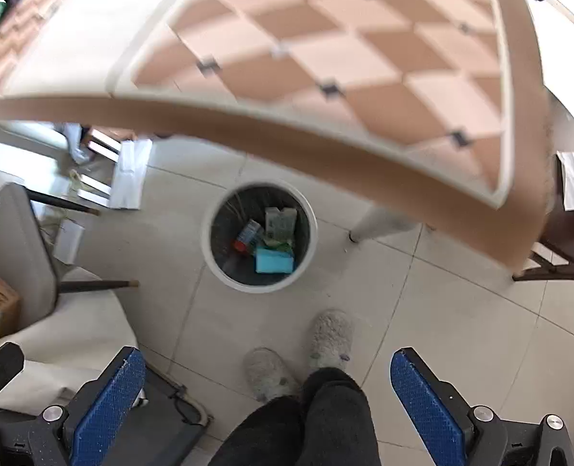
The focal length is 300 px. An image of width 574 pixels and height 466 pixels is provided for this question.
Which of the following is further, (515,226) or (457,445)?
(515,226)

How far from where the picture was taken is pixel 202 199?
3.164 ft

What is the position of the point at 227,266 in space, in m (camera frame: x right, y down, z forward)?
(-0.139, 0.079, 0.688)

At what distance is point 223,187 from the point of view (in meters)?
0.963

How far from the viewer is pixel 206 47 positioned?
0.624 feet

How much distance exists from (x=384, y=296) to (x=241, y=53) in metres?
0.818

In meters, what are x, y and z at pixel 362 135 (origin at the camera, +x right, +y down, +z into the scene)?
(0.045, -0.059, 0.168)

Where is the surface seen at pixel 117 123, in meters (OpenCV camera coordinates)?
(-0.137, -0.095, 0.204)

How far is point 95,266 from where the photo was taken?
0.979 metres

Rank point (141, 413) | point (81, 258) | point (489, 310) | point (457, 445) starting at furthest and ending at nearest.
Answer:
point (81, 258) > point (489, 310) > point (141, 413) > point (457, 445)

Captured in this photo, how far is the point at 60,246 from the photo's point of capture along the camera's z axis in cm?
98.6

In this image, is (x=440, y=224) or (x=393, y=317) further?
(x=393, y=317)

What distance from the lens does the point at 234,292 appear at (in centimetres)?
90.9

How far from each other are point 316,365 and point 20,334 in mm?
789

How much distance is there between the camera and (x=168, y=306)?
0.926 meters

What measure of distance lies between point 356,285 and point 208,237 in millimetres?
473

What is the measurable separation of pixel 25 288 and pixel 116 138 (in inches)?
25.21

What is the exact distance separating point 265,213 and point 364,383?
1.980 ft

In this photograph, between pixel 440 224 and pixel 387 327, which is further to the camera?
pixel 387 327

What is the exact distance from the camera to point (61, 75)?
0.687 feet

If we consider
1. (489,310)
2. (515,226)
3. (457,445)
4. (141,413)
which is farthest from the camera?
(489,310)

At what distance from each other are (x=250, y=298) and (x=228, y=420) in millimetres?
439

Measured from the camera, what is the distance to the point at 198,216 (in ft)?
3.142
